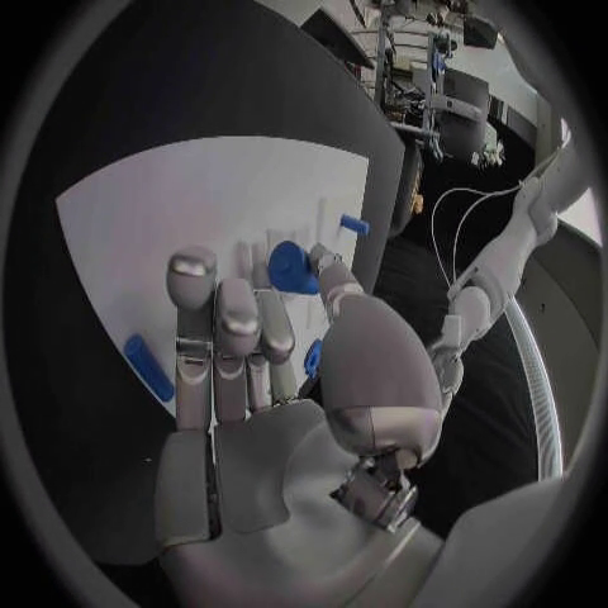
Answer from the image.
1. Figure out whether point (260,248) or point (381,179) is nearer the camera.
point (260,248)
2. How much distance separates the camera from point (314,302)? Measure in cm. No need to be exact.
approx. 28 centimetres
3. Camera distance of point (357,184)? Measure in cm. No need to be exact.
approx. 25 centimetres
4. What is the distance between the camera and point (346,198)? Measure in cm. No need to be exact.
approx. 24 centimetres
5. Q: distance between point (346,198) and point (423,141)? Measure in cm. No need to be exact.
approx. 145 centimetres
